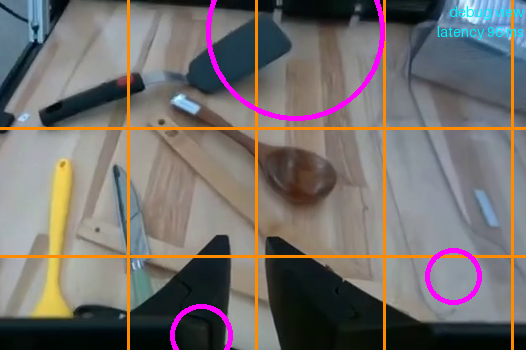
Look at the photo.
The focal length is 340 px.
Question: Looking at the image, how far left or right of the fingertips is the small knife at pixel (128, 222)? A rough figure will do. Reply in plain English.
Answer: About 4 inches to the left, I think.

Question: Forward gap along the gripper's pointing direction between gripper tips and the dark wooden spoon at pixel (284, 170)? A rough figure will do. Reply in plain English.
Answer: Roughly 9 inches ahead of the tips.

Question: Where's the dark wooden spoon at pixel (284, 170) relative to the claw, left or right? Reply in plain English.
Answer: Right, that's it.

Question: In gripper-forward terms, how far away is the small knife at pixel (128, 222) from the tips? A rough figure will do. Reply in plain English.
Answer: The small knife at pixel (128, 222) is 7 inches ahead.

